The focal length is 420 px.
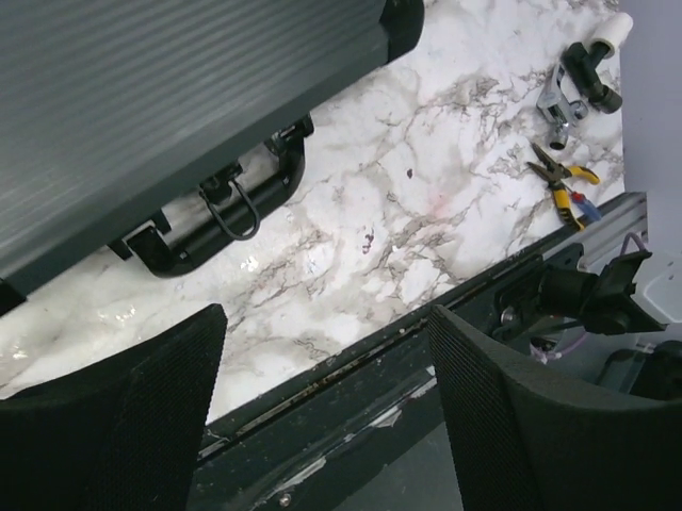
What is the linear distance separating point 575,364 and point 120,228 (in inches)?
26.26

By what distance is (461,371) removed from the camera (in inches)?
4.20

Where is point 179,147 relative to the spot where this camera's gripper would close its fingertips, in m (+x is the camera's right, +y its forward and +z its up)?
(-0.073, 0.052, 0.074)

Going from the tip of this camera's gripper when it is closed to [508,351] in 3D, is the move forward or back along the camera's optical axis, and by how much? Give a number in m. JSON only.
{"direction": "back", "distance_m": 0.053}

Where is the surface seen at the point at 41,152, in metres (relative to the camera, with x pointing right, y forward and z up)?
(-0.126, 0.172, 0.045)

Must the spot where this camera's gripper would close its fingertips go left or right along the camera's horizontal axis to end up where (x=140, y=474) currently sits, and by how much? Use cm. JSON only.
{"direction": "left", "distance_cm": 3.7}

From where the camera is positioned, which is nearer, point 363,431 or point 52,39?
point 52,39

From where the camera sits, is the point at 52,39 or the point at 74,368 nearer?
the point at 52,39

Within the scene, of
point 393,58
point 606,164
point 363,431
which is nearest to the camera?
point 393,58

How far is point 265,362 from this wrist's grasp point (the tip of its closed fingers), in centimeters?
22.5

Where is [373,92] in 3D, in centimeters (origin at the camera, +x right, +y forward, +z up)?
(2.6, 38.1, 15.4)

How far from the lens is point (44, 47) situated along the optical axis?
0.553 ft

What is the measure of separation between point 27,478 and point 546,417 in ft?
0.251

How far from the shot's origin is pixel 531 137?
52.1 centimetres

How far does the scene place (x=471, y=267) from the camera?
0.489 metres

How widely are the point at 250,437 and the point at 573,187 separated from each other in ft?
1.742

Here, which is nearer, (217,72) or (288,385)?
(217,72)

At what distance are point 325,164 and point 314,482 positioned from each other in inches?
11.71

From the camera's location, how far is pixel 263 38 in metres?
0.218

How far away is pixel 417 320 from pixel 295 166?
0.734 ft

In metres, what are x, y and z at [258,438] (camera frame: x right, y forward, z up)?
(-0.075, 0.361, -0.154)

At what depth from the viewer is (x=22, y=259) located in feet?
0.565

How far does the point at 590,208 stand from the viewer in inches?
23.72

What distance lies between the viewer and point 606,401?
64 millimetres

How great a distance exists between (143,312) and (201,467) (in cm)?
14.0

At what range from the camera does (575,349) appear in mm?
637

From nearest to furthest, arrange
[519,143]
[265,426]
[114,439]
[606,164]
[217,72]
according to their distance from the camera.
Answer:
1. [114,439]
2. [217,72]
3. [265,426]
4. [519,143]
5. [606,164]
